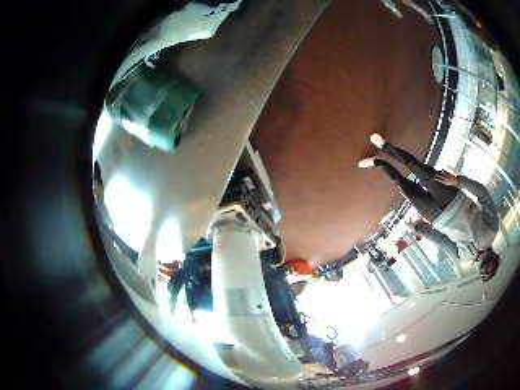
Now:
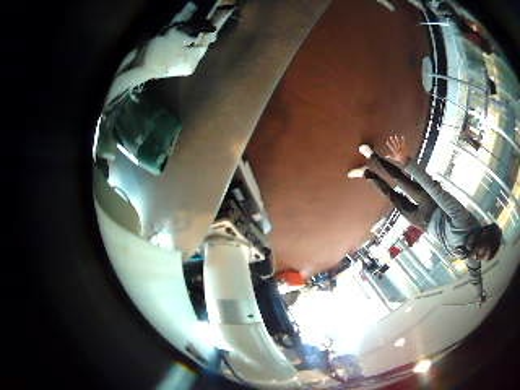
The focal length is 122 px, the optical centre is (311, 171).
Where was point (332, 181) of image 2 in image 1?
[342, 170]
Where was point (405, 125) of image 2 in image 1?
[416, 116]
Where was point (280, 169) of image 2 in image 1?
[290, 158]
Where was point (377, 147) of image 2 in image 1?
[388, 136]
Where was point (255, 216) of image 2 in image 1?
[266, 205]
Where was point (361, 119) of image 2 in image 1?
[372, 107]
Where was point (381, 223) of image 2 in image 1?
[390, 215]
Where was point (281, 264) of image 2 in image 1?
[291, 252]
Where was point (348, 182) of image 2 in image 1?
[358, 172]
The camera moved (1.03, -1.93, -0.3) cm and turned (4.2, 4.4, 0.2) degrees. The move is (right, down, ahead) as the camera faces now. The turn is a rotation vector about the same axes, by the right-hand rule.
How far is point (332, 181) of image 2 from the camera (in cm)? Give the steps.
In image 1: (342, 170)
Lens distortion: small
With the camera's turn undone = (342, 170) rotated by (-4.2, -4.4, -0.2) degrees = (332, 179)
Parallax in y = 179 - 181 = -2 px, too small to triangulate
Depth by eye ≈ 130.3 cm
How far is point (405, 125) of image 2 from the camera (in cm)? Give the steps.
In image 1: (416, 116)
Lens distortion: too large to triangulate
Depth by eye ≈ 136.4 cm
